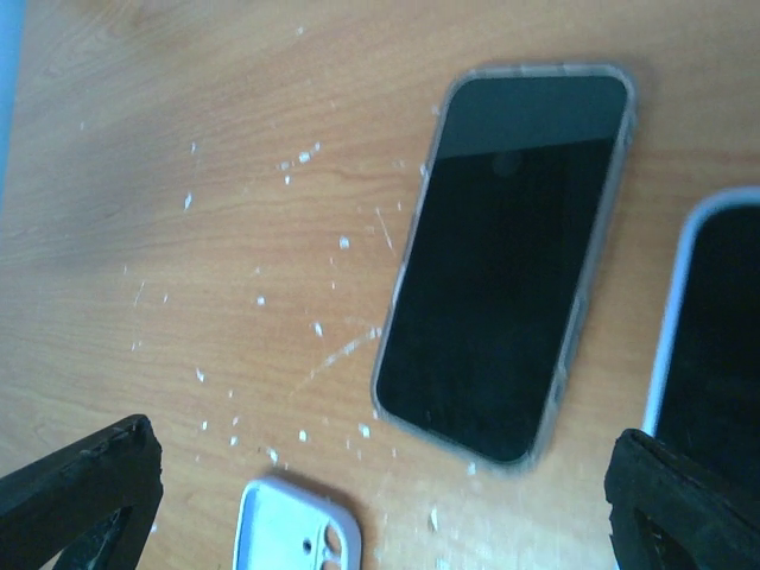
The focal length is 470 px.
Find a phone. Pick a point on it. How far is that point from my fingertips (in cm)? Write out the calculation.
Where the fingertips would meet: at (386, 441), depth ≈ 9.6 cm
Phone: at (489, 302), depth ≈ 17.6 cm
Forward = object depth - fingertip depth = 17.6 - 9.6 = 8.0 cm
Right of the fingertips ≈ 4.0 cm
Down from the fingertips ≈ -2.5 cm
Distance = sqrt(forward^2 + right^2 + down^2) = sqrt(8.0^2 + 4.0^2 + (-2.5)^2) = 9.3 cm
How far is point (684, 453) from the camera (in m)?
0.134
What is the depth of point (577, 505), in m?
0.161
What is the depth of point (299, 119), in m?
0.264
